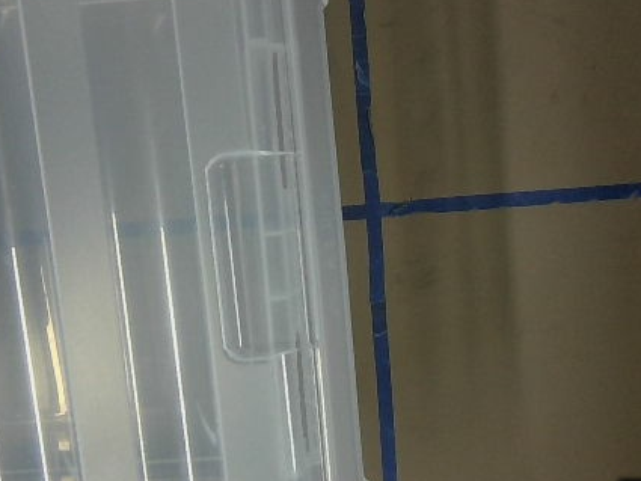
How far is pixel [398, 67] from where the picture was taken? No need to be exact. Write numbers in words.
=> Forty-six centimetres
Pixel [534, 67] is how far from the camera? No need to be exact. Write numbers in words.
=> Forty-six centimetres
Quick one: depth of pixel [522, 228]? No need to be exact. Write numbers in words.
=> Forty-seven centimetres
